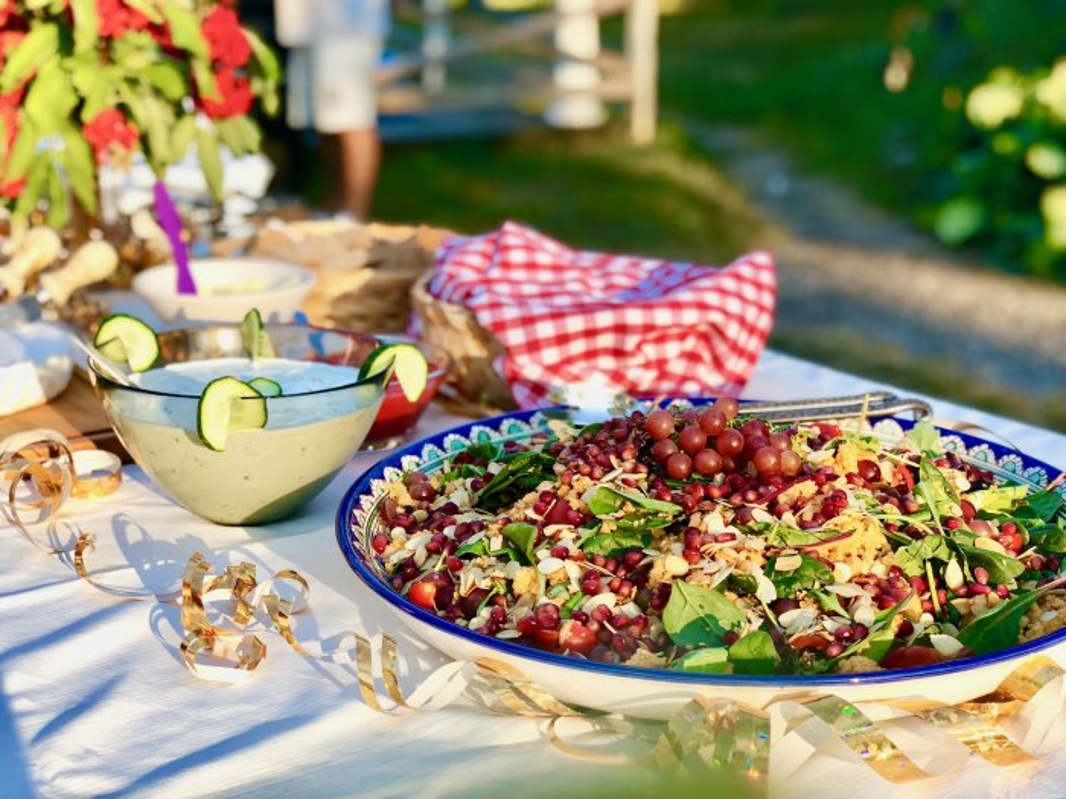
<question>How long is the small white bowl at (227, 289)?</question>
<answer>0.18m</answer>
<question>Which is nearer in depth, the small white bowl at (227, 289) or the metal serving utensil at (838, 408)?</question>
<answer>the metal serving utensil</answer>
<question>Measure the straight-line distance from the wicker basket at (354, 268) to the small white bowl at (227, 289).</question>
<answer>0.15m</answer>
